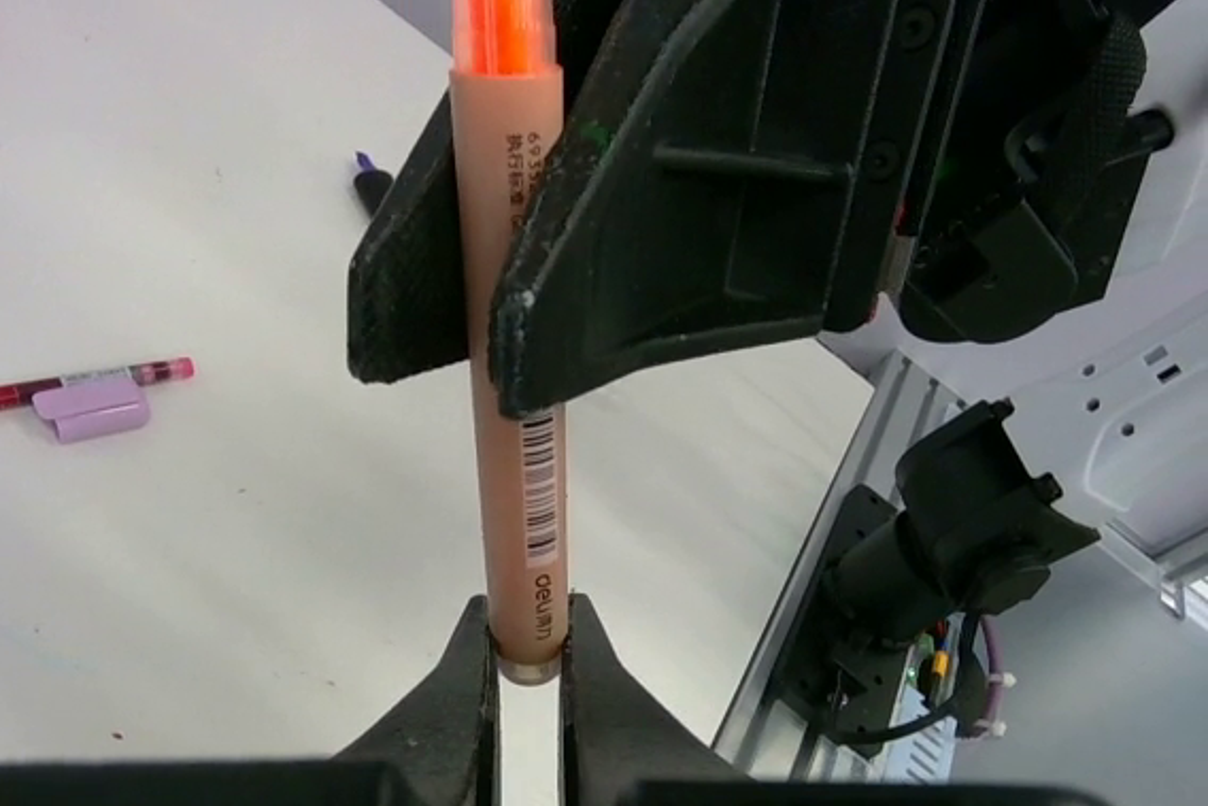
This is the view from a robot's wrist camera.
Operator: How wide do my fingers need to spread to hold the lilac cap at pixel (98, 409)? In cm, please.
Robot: 2.4 cm.
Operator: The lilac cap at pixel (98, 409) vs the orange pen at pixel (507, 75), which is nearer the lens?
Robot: The orange pen.
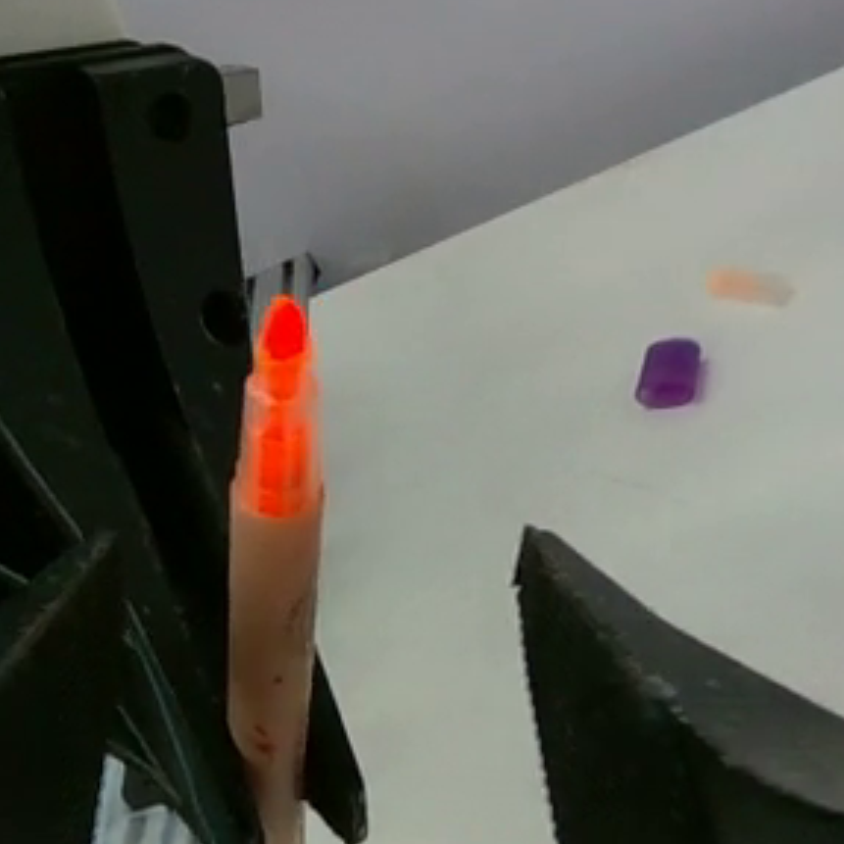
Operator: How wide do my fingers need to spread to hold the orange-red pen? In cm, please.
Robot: 1.1 cm.
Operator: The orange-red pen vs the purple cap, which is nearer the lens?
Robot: The orange-red pen.
